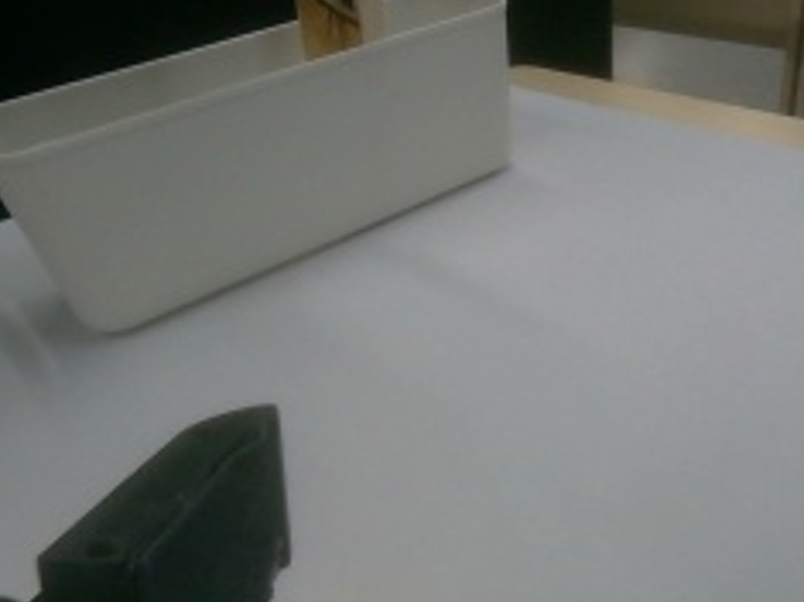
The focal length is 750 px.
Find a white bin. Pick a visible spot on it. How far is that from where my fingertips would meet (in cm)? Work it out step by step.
Where the fingertips would meet: at (560, 440), depth ≈ 11.2 cm
White bin: at (186, 165), depth ≈ 34.0 cm
Forward = object depth − fingertip depth = 34.0 − 11.2 = 22.8 cm
Right of the fingertips ≈ -15.3 cm
Down from the fingertips ≈ -11.2 cm
Total distance = √(forward² + right² + down²) = √(22.8² + (-15.3)² + (-11.2)²) = 29.7 cm
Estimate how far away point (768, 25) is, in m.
1.710
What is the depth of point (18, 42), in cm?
59.8
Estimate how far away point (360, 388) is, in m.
0.307
